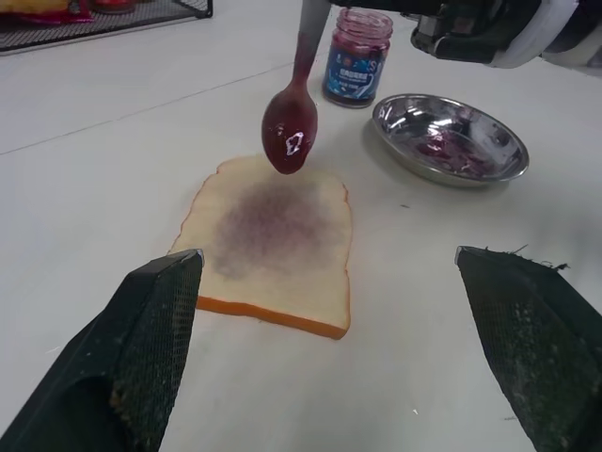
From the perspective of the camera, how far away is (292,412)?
17.1 cm

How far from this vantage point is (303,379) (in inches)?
7.21

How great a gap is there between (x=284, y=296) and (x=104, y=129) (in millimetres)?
213

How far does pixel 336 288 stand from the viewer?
0.210 meters

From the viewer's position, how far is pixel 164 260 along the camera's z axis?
8.7cm

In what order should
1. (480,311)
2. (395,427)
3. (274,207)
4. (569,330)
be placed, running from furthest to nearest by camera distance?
1. (274,207)
2. (395,427)
3. (480,311)
4. (569,330)

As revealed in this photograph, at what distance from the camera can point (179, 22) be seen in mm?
478

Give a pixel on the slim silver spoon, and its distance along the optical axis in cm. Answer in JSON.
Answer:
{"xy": [290, 137], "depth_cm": 18.6}

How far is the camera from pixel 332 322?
194 mm

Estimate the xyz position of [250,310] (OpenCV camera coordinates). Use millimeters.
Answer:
(-26, 43, 197)

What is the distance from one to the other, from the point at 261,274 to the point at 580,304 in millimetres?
162

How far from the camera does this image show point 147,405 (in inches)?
2.64

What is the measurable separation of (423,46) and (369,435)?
184 millimetres

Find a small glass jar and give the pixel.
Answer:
(356,56)

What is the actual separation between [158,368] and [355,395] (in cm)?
13.3

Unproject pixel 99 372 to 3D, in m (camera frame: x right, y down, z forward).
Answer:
(-0.030, 0.022, 0.056)

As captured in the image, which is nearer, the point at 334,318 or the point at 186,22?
the point at 334,318

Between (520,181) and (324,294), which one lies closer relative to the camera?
(324,294)

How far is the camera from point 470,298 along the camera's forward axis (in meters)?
0.096
